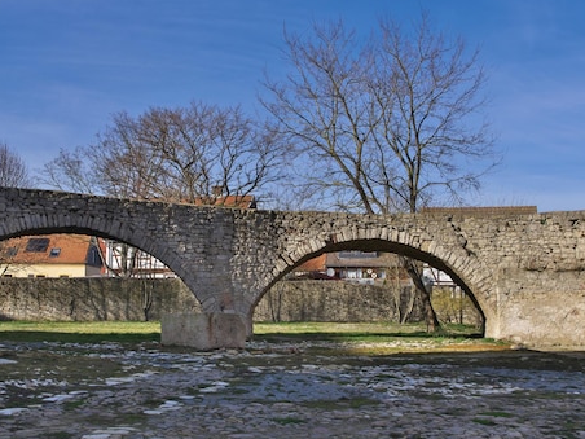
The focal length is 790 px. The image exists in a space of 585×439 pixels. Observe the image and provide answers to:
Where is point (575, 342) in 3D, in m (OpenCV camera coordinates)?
(6.29, 2.74, 17.99)

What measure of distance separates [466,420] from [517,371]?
497 centimetres

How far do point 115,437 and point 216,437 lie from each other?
0.67 metres

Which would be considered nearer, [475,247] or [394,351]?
[394,351]

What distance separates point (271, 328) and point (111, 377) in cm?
1841

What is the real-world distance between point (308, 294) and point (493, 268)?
16.5 m

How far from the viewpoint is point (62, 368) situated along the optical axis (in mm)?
9746

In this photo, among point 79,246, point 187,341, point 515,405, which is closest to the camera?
point 515,405

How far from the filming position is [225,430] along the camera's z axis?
18.3 ft

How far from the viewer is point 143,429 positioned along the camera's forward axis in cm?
548

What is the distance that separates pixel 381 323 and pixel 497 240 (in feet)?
48.1

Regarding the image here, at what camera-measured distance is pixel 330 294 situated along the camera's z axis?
34.4 metres

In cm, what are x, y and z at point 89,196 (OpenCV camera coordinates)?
(-426, -49, 1656)

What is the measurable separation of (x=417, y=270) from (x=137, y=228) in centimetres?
1006

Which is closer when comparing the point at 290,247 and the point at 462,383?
the point at 462,383

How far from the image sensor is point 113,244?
39867 mm

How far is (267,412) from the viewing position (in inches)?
254

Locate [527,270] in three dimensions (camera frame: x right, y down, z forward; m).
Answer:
(5.37, 1.16, 18.43)

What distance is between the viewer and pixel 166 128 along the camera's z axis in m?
33.2

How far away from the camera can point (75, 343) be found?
16104 millimetres

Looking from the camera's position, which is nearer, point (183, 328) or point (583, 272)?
point (183, 328)

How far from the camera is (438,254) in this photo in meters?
18.6

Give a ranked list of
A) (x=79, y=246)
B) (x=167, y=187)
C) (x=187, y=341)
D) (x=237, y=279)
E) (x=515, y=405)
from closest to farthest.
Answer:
(x=515, y=405), (x=187, y=341), (x=237, y=279), (x=167, y=187), (x=79, y=246)
